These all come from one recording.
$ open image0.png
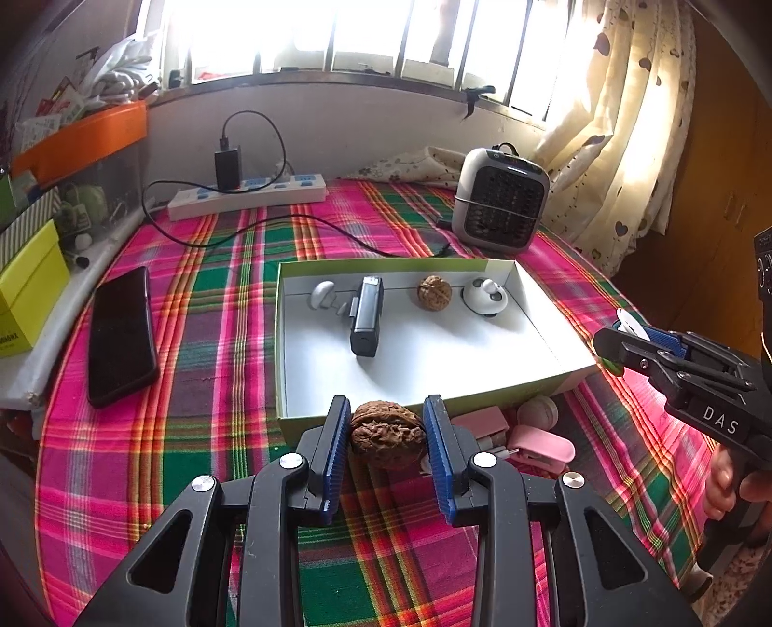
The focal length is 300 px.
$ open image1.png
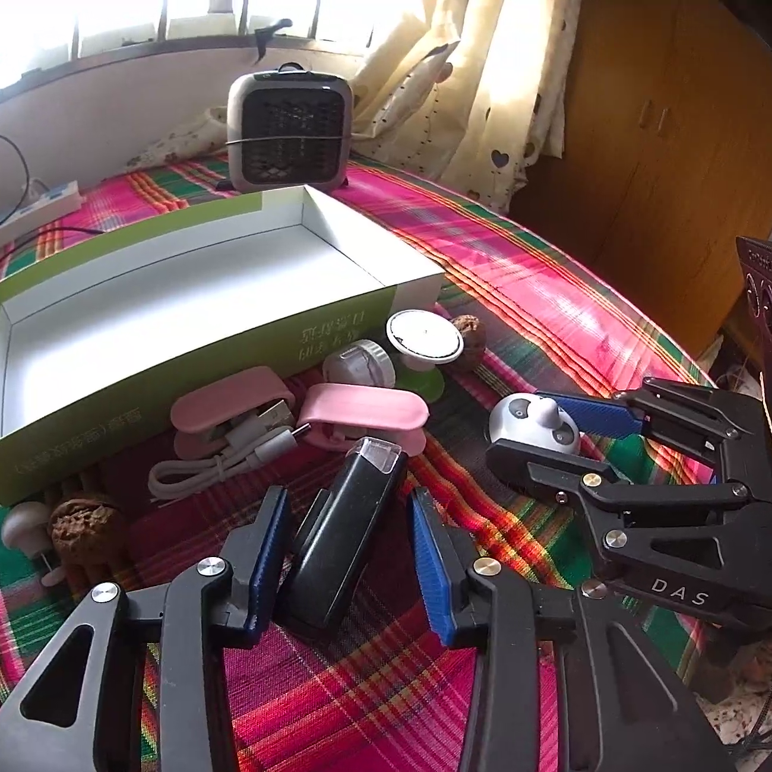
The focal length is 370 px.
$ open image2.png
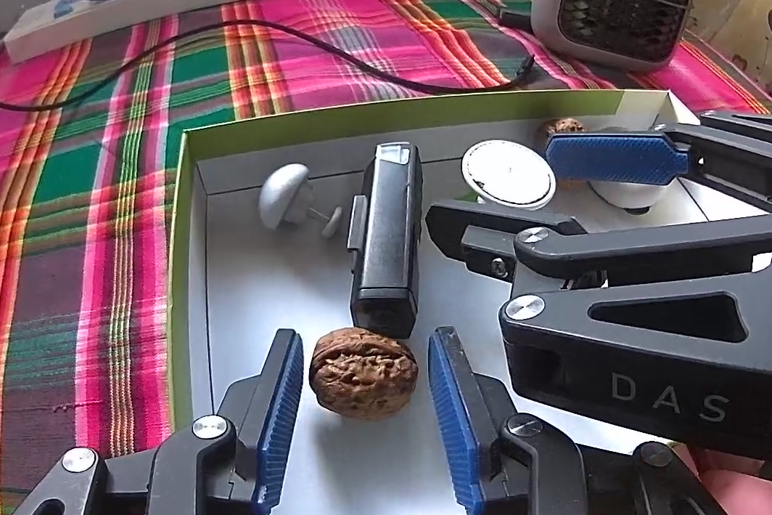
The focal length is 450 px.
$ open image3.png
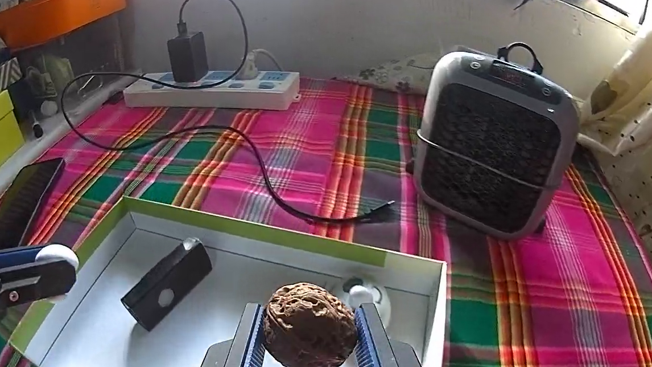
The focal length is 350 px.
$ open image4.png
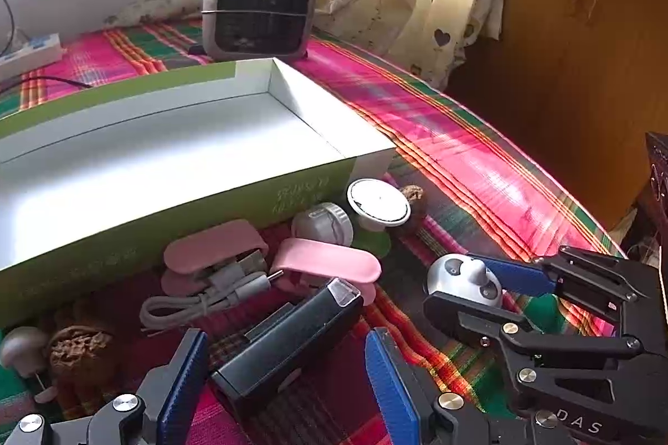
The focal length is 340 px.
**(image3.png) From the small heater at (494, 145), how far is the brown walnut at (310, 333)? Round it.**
19 centimetres.

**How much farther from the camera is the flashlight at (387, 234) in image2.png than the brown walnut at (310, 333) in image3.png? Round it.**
4 centimetres.

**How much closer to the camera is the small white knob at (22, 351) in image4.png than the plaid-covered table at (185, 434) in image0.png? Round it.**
6 centimetres.

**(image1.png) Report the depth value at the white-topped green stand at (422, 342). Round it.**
15 centimetres.

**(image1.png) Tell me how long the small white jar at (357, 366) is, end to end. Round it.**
3 centimetres.

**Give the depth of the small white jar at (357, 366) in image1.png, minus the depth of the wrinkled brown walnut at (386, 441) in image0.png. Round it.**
4 centimetres.

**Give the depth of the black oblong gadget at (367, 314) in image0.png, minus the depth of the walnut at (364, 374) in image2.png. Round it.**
10 centimetres.

